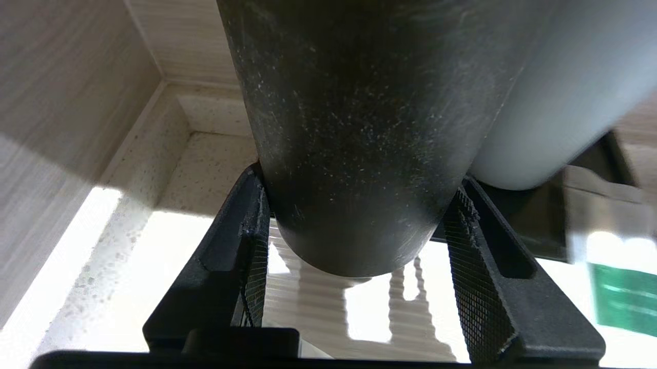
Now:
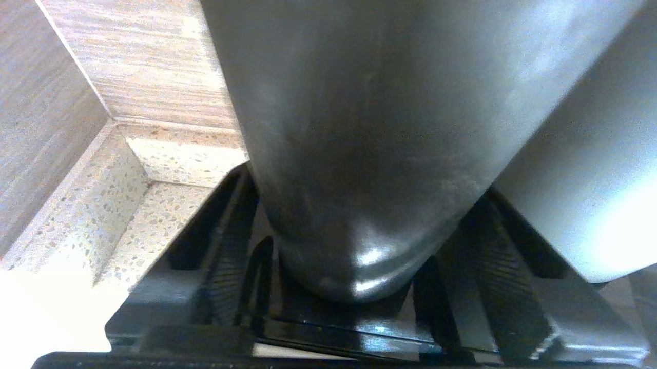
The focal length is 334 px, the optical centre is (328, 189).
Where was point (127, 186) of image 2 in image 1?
[177, 132]
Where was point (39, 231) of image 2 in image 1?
[122, 159]
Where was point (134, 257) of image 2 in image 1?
[184, 186]
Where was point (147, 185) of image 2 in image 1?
[189, 134]
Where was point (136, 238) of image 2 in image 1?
[184, 172]
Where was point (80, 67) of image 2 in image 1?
[144, 37]
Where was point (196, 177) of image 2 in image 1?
[228, 127]
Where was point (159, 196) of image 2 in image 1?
[200, 142]
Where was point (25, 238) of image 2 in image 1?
[114, 163]
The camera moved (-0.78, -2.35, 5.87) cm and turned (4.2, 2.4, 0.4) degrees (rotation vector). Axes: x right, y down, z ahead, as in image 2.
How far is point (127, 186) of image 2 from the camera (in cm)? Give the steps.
Match in image 1: (177, 132)
Lens distortion: small
With the camera's turn undone = (177, 132) rotated by (-4.2, -2.4, -0.4) degrees = (161, 157)
Shift in x = 161 - 127 = 34 px
Pixels from centre = 161 - 328 = -167 px
Depth = (focal length * move right - pixels from centre * move ahead) / shift = (334 * (-0.78) - (-167) * 5.87) / 34 = (-260.52 - (-980.29)) / 34 = 719.77 / 34 = 21.2 cm
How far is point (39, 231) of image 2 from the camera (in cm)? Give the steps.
Match in image 1: (122, 159)
Lens distortion: small
With the camera's turn undone = (122, 159) rotated by (-4.2, -2.4, -0.4) degrees = (103, 185)
Shift in x = 103 - 39 = 64 px
Pixels from centre = 103 - 328 = -225 px
Depth = (focal length * move right - pixels from centre * move ahead) / shift = (334 * (-0.78) - (-225) * 5.87) / 64 = (-260.52 - (-1320.75)) / 64 = 1060.23 / 64 = 16.6 cm
